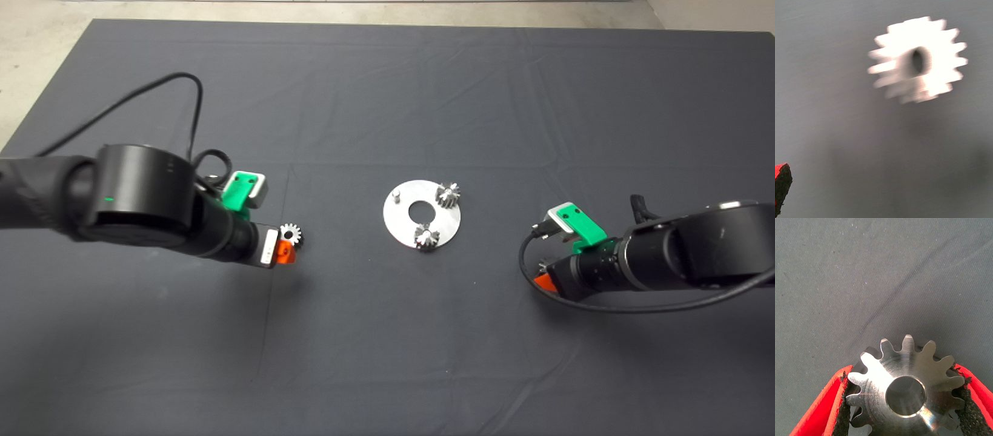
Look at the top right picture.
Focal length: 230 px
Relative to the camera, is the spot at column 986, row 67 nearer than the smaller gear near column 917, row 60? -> No.
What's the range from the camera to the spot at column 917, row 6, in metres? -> 0.143 metres.
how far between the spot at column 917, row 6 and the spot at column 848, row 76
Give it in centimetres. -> 6.1 centimetres.
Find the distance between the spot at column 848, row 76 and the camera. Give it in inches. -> 6.0 inches.
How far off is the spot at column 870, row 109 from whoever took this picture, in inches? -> 6.2 inches.
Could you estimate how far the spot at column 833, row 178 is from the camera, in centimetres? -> 17.1 centimetres.
